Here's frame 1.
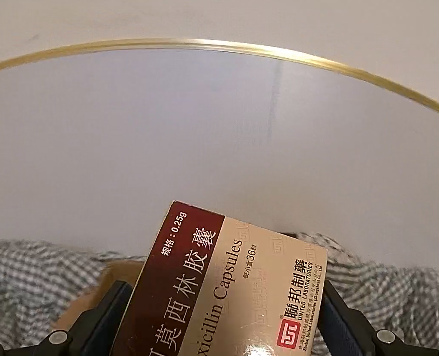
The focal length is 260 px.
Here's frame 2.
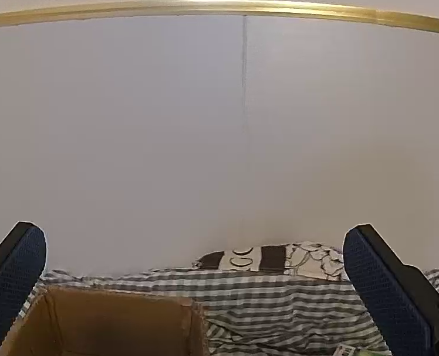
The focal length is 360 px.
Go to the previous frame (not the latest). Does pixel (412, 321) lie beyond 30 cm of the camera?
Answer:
Yes.
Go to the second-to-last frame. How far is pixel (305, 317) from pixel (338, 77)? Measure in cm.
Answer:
~53.7 cm.
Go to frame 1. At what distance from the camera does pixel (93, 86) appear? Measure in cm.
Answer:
~50.2 cm.
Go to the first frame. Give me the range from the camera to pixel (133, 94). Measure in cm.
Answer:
~50.7 cm.
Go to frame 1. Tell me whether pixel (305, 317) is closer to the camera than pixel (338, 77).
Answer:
Yes.
